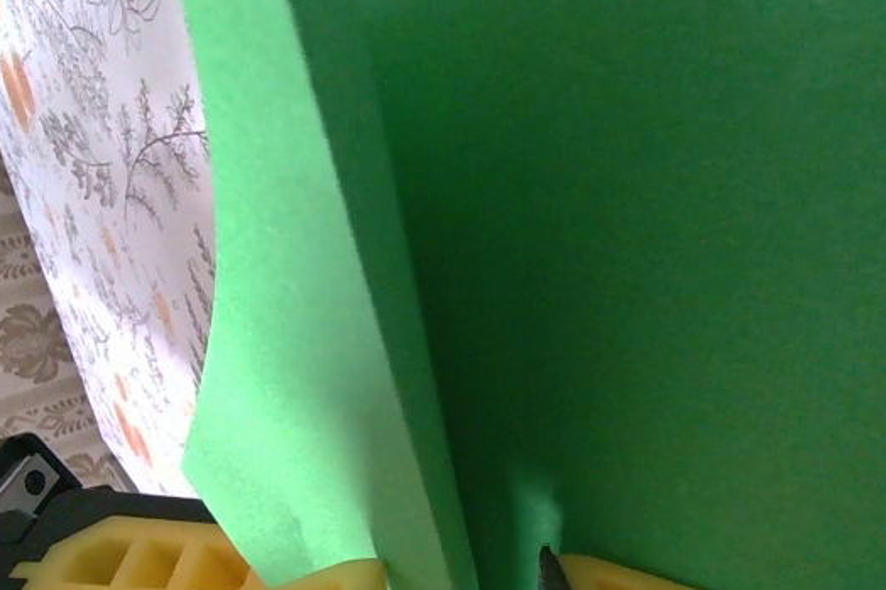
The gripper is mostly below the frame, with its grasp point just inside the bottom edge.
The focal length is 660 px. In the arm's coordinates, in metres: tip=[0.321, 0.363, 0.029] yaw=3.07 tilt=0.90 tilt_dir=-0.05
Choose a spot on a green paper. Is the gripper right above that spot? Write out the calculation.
Green paper: pixel (317, 460)
Where the gripper would land: (468, 585)
Error right in the image ≈ -0.013 m
Error up in the image ≈ 0.021 m
Image right, in the arm's axes = (cos(yaw), sin(yaw)) = (cos(3.07), sin(3.07)) = (-0.997, 0.072)
Image up, in the arm's axes = (-sin(yaw), cos(yaw)) = (-0.072, -0.997)
Move = error right · image right + error up · image up = -0.013 · (-0.997, 0.072) + 0.021 · (-0.072, -0.997) = (0.011, -0.022) m
Goal = tip + move = (0.321, 0.363) + (0.011, -0.022) = (0.332, 0.341) m
Length of the move = √(0.011² + (-0.022)²) = 0.025 m
Lined up (within 0.02 m)? 0.025 ≥ 0.02, so no
